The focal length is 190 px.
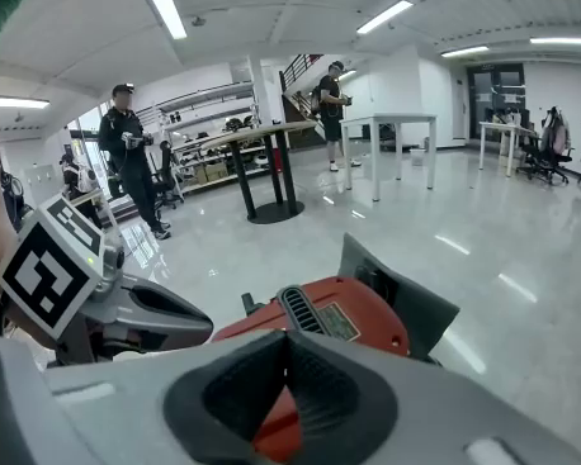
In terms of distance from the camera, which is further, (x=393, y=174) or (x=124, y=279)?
(x=393, y=174)

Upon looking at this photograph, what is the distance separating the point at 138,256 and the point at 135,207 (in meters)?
2.50

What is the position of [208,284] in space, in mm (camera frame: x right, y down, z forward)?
(-467, 296, 1015)

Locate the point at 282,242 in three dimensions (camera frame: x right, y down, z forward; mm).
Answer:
(-55, 69, 1280)

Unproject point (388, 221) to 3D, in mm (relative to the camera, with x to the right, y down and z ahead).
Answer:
(708, -84, 1283)

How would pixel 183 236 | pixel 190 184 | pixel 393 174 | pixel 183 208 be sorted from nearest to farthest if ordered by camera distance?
pixel 183 236
pixel 393 174
pixel 183 208
pixel 190 184

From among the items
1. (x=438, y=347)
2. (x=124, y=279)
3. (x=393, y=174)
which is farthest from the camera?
(x=393, y=174)

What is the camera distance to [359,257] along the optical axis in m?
0.37

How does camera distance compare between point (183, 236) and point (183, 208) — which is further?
point (183, 208)

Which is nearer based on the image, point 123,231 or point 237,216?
point 237,216

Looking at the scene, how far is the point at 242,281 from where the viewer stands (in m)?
0.99

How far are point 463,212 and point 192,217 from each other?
110.90 inches

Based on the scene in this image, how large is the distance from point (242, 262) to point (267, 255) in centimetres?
15.8

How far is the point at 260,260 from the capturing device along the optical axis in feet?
3.74

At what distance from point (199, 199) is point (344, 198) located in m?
2.47

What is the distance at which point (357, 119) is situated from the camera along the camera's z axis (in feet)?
4.89

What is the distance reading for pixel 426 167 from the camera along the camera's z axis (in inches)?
99.81

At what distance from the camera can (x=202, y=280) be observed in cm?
105.2

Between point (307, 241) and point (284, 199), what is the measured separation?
99.7 cm

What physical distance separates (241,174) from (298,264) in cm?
99.4

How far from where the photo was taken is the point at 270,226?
155.6 cm

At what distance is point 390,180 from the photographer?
7.147 feet

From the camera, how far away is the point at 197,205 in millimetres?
2709
